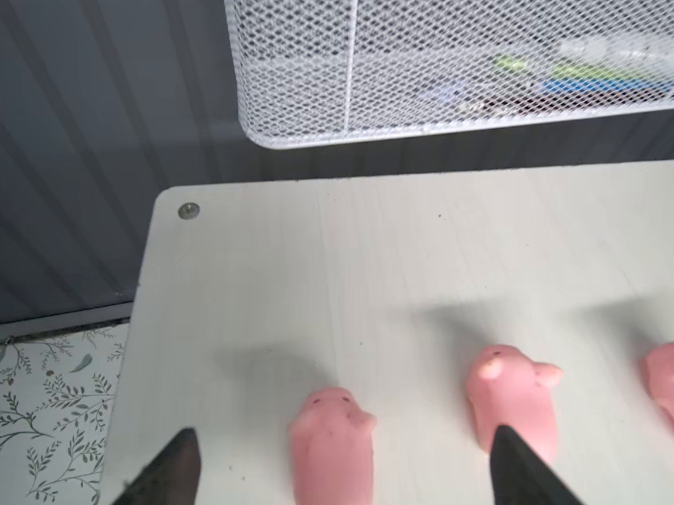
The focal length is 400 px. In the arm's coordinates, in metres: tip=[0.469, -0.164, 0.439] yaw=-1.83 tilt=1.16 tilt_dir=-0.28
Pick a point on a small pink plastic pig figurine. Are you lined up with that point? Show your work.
Small pink plastic pig figurine: at (329, 429)
Where the gripper would land if it went straight down: (334, 490)
Gap right in the picture: about -0.001 m
Gap up in the picture: about 0.017 m
Picture right, in the arm's axes = (cos(yaw), sin(yaw)) = (cos(-1.83), sin(-1.83)) = (-0.256, -0.967)
Picture up, in the arm's axes = (-sin(yaw), cos(yaw)) = (0.967, -0.256)
Move = gap right * picture right + gap up * picture up = -0.001 * (-0.256, -0.967) + 0.017 * (0.967, -0.256) = (0.017, -0.003) m
Target = tip + move = (0.469, -0.164) + (0.017, -0.003) = (0.486, -0.167) m
Distance to move = sqrt(0.017^2 + (-0.003)^2) = 0.017 m
Lined up (within 0.02 m)? 0.017 < 0.02, so yes
